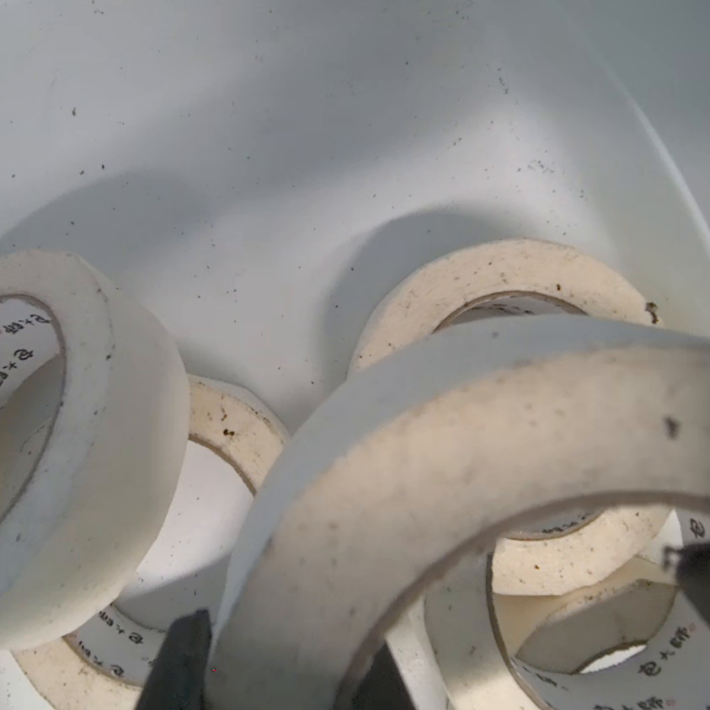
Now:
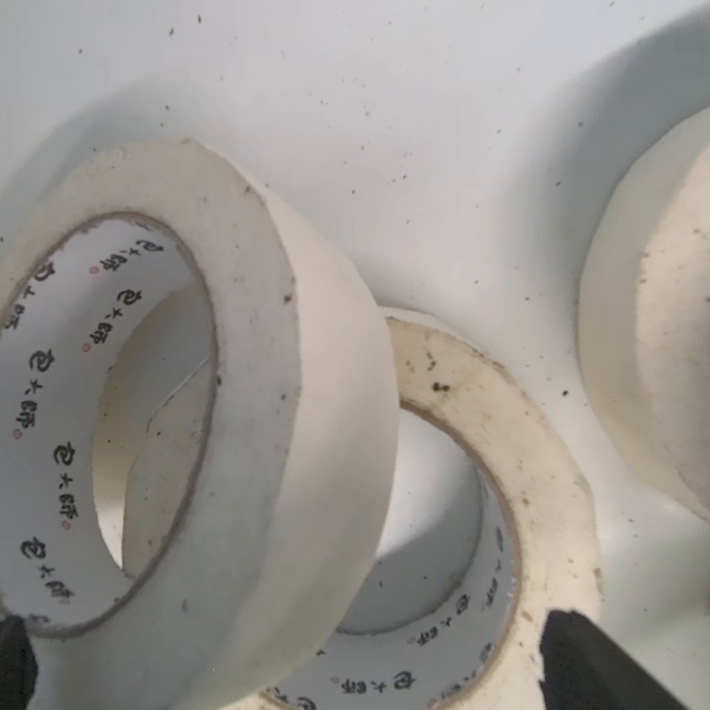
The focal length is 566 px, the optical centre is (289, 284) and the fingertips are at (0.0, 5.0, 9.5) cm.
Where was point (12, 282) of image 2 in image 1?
out of view
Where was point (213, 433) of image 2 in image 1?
[53, 435]
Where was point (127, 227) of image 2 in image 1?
[24, 305]
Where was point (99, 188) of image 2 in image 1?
[8, 276]
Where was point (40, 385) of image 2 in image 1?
out of view
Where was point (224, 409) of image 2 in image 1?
[61, 420]
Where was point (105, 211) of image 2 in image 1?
[10, 293]
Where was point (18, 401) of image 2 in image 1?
out of view
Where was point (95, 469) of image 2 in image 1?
out of view
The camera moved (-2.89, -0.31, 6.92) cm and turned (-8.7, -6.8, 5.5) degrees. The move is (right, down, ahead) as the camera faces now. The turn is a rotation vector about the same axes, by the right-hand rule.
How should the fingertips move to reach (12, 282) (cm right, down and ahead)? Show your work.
Match in image 1: out of view, so can't triangulate
Estimated depth ≈ 13.8 cm
Right of the camera = (x - centre x) * depth / focal length = (12 - 289) * 13.8 / 566 = -6.8 cm
Down from the camera = (y - centre y) * depth / focal length = (282 - 284) * 13.8 / 566 = 0.0 cm
Offset = (right, down, depth) - fingertips = (-6.8, 0.0, 13.8) - (0.0, 5.0, 9.5) = (-6.8, -5.0, 4.3) cm
If I closed now, would that point be between the fingertips? no
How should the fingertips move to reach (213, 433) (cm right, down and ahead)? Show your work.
Match in image 1: (53, 435)
Lens distortion: small, but non-square pixels can throw off triangulation
Estimated depth ≈ 9.1 cm
Right of the camera ≈ -1.2 cm
Down from the camera ≈ 2.2 cm
Offset = (right, down, depth) - fingertips = (-1.2, 2.2, 9.1) - (0.0, 5.0, 9.5) = (-1.2, -2.8, -0.4) cm
If I closed now, would that point be between the fingertips? no
